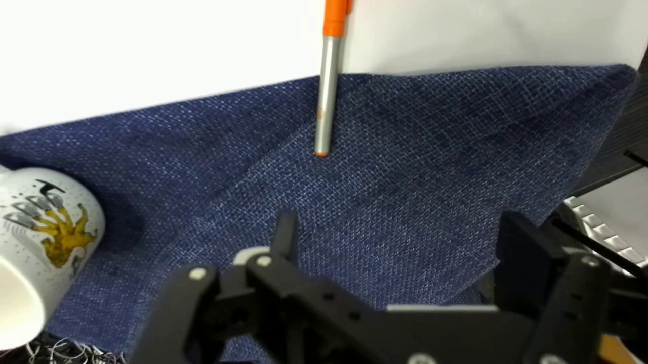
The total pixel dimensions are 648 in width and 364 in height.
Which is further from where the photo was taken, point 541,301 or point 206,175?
point 206,175

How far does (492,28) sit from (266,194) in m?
0.172

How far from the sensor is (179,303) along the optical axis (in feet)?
0.310

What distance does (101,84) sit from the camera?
22.5 centimetres

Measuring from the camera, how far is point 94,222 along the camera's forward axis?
0.830 ft

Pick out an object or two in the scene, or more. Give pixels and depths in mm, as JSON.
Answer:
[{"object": "blue cloth", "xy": [405, 177], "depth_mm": 251}, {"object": "white tabletop", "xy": [151, 46], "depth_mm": 214}]

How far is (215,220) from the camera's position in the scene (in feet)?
0.866

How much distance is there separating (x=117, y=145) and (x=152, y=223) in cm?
6.3

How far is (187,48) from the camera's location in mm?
215

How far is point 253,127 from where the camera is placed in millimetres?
230

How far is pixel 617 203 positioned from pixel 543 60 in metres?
1.209

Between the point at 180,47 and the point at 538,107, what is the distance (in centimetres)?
22.0

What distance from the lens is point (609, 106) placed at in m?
0.241

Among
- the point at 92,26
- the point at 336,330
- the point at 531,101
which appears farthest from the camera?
the point at 531,101

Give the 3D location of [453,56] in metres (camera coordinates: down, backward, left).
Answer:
(-0.076, -0.225, -0.077)

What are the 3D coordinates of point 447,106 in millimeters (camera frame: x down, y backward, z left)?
(-47, -229, -74)

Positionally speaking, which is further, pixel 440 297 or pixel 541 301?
pixel 440 297

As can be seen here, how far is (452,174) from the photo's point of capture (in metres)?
0.257
